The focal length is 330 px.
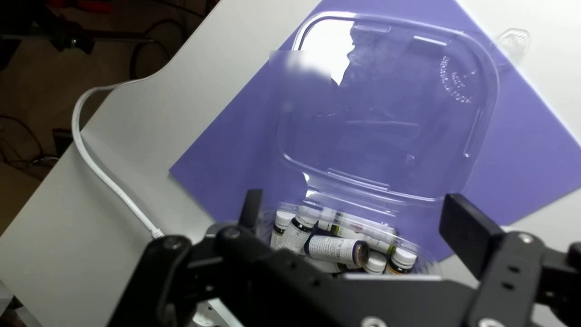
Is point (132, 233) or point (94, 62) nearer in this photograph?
point (132, 233)

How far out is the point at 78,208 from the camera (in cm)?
47.7

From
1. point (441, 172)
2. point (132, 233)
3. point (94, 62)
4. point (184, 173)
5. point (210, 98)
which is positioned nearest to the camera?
point (441, 172)

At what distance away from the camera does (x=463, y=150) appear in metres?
0.30

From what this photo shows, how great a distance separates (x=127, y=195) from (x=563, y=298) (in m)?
0.45

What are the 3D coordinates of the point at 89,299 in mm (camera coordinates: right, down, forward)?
(-327, 217, 539)

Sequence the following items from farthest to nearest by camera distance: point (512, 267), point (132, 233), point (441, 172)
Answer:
point (132, 233) > point (441, 172) > point (512, 267)

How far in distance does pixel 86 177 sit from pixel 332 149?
1.126ft

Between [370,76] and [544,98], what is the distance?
0.457 ft

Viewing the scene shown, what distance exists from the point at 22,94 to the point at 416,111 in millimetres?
1834

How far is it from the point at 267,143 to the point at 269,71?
0.07 metres

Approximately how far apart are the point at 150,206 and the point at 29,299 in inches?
14.84

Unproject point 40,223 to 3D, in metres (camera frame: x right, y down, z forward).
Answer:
(-0.387, 0.089, 0.513)

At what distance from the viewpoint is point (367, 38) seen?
11.45 inches

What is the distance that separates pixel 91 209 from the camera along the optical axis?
47.0 cm

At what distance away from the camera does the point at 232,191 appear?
38.5 centimetres

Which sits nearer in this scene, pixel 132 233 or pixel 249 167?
pixel 249 167

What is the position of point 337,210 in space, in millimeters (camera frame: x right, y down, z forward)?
(47, 47, 346)

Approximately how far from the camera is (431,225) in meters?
0.33

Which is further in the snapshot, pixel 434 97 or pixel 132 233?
pixel 132 233

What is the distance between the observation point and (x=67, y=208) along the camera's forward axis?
0.48 m

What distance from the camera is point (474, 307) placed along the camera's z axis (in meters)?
0.07

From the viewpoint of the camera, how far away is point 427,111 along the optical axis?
0.970ft
